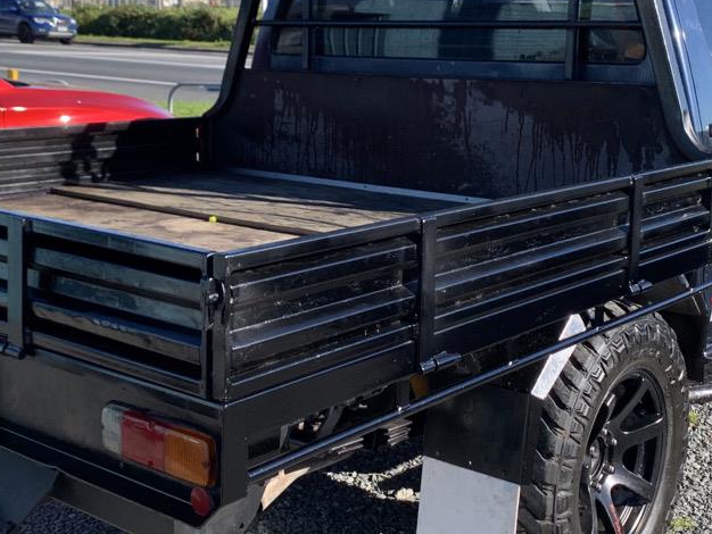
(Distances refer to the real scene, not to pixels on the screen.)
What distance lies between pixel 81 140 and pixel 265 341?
2482mm

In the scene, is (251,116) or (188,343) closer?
(188,343)

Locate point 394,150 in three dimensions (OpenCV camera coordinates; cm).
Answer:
(15, -45, 413)

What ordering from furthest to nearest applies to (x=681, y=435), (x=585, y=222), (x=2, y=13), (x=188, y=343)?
(x=2, y=13)
(x=681, y=435)
(x=585, y=222)
(x=188, y=343)

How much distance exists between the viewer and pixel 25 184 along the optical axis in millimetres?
4093

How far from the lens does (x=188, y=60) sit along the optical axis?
29.1 metres

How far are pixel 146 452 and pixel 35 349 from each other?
0.35 m

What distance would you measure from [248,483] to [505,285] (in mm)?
834

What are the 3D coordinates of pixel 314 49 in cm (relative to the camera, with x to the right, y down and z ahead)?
(-17, -90, 444)

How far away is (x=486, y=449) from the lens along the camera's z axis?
9.28ft

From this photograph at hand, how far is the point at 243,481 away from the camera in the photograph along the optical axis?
211 cm

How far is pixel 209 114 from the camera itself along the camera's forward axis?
184 inches

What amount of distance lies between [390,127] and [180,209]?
906 mm

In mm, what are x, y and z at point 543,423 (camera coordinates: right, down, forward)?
(483, 402, 2824)

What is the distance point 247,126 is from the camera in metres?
4.63

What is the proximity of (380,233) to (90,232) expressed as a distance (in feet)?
1.92

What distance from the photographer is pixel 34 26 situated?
37.2m

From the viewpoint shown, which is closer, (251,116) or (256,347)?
(256,347)

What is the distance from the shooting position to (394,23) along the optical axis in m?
4.16

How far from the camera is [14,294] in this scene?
2.32 meters

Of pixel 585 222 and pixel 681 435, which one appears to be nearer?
pixel 585 222

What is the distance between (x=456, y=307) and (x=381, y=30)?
206cm

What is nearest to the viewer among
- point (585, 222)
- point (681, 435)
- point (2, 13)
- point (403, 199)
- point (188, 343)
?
point (188, 343)
